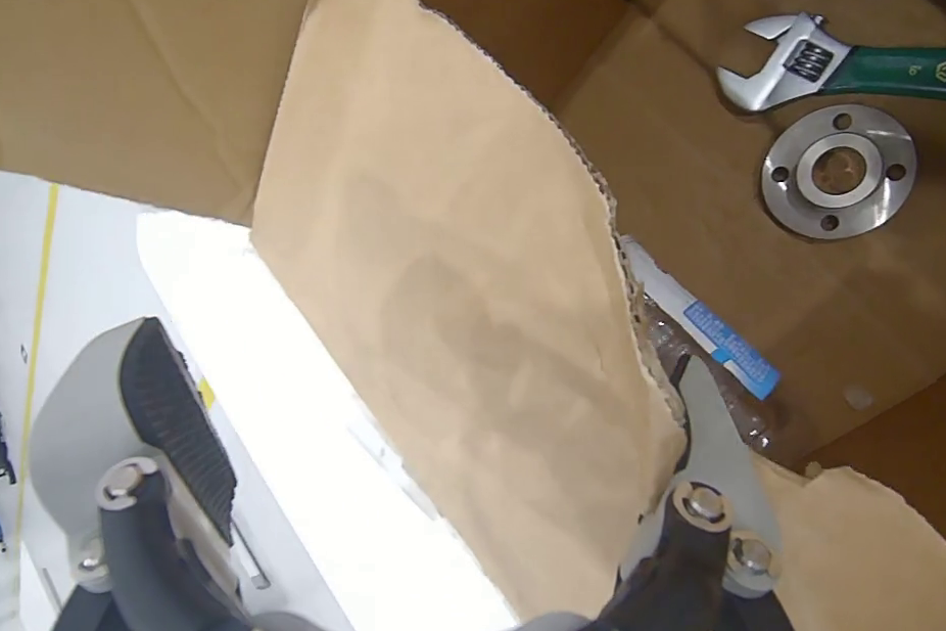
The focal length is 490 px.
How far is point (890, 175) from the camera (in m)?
0.20
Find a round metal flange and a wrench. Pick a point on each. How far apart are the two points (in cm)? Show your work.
Round metal flange: pixel (819, 200), depth ~ 21.1 cm
Wrench: pixel (805, 61), depth ~ 20.4 cm
Gap in the image plane ~ 6.1 cm
Depth gap = 21.1 - 20.4 = 0.7 cm
Total distance = sqrt(gap in the image plane**2 + depth gap**2) = sqrt(6.1**2 + 0.7**2) = 6.1 cm
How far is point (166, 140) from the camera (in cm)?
18.0
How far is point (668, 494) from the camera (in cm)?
8.2
